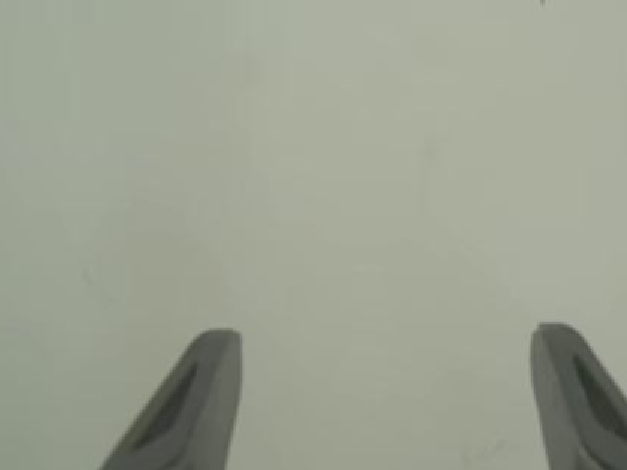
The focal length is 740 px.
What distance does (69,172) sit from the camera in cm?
66.0

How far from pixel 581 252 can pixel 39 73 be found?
0.46m

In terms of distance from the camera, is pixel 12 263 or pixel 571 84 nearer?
pixel 571 84

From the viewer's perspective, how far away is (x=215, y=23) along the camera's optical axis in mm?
586

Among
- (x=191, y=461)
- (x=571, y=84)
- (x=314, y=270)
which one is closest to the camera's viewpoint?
(x=191, y=461)

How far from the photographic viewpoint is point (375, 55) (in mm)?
553

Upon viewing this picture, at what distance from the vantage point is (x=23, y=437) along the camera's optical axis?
76.3cm

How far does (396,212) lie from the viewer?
0.58 m

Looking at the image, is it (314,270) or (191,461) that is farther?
(314,270)

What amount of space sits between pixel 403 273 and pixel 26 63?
35.0 cm

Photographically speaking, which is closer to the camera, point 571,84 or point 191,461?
point 191,461

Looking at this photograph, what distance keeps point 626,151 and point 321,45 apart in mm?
235

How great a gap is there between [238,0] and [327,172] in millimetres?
139

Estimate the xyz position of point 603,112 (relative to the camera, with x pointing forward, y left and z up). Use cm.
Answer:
(51.0, -20.6, 8.8)

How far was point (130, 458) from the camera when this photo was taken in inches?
3.55

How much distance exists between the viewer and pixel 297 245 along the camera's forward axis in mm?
612

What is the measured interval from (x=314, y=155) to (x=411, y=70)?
100 millimetres

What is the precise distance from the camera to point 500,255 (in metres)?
0.56

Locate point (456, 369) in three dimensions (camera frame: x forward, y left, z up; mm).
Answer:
(597, -120, -112)

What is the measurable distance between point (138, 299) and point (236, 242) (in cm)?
11.4

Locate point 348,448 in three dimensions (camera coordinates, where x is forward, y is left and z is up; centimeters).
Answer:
(65.2, -3.1, -19.5)

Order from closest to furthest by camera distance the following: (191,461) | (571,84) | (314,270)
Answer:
(191,461)
(571,84)
(314,270)

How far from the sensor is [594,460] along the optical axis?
82 mm
